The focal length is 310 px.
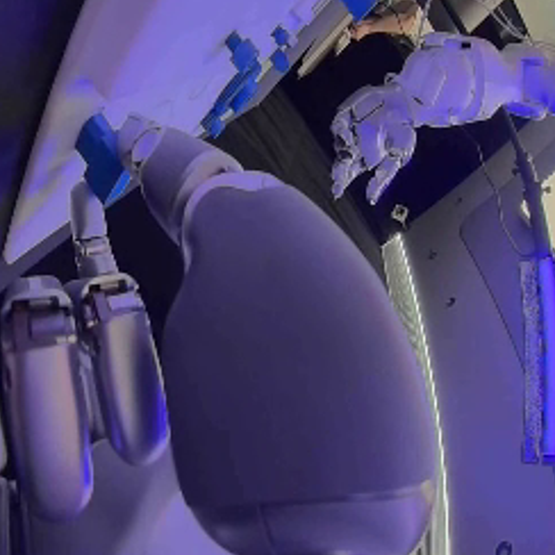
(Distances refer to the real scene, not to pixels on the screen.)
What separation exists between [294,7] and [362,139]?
8.50 inches

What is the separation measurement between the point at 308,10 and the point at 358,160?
204mm

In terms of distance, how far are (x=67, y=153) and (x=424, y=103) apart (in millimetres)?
425

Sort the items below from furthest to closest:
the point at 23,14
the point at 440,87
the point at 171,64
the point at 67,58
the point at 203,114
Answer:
the point at 440,87 > the point at 203,114 > the point at 171,64 > the point at 67,58 > the point at 23,14

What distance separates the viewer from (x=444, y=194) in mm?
2757

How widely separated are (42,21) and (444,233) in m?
2.834

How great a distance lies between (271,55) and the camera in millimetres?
336

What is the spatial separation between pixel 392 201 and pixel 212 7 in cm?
304.0

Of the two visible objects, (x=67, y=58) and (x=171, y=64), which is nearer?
(x=67, y=58)

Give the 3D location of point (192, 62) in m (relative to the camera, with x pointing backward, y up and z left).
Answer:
(-0.110, 0.071, 0.031)

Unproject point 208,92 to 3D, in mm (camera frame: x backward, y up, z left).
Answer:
(-226, 121, 51)

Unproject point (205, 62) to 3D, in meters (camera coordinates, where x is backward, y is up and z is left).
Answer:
(-0.125, 0.079, 0.029)

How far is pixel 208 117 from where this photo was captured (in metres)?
0.287

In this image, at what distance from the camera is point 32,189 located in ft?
0.317

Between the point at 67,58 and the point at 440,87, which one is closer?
the point at 67,58

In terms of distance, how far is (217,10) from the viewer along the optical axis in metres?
0.092

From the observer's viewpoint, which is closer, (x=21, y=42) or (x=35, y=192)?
(x=21, y=42)

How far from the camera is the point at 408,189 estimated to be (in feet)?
9.220

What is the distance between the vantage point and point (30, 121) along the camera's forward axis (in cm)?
7.5

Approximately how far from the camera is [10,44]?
46 millimetres

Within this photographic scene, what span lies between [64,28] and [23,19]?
0.017 meters

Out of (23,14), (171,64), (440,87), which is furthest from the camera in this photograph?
(440,87)

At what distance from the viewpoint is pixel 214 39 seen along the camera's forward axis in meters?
0.113
